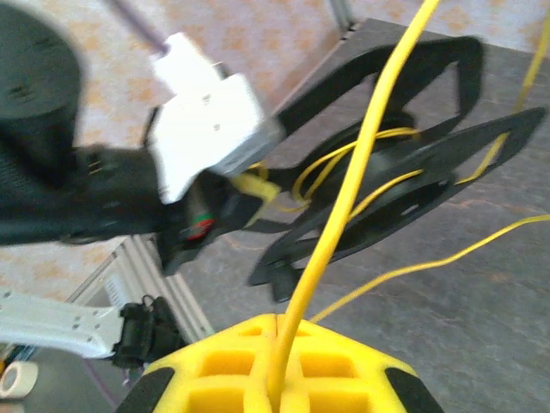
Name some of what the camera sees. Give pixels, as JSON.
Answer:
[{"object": "cables", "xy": [358, 163]}]

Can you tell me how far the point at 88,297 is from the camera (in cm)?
77.2

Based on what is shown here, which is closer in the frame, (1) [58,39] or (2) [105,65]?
(1) [58,39]

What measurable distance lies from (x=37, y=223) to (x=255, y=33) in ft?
2.243

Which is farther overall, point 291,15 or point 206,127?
point 291,15

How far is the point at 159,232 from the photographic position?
0.731ft

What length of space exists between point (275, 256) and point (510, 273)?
347mm

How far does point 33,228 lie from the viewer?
0.541ft

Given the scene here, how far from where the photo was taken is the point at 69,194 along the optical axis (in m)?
0.166

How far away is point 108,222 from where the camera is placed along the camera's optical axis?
0.190 m

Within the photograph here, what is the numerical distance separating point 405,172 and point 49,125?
0.185m

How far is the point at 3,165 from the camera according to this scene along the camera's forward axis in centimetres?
12.7

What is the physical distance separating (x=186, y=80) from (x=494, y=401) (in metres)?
0.451

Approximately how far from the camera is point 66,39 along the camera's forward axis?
127 millimetres

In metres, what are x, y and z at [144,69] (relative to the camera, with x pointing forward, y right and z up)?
(0.635, -0.255, 0.256)

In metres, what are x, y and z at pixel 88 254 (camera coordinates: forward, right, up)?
(0.773, -0.439, -0.117)

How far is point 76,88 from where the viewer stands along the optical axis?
0.123 metres

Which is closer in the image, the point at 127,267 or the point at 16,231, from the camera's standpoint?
the point at 16,231
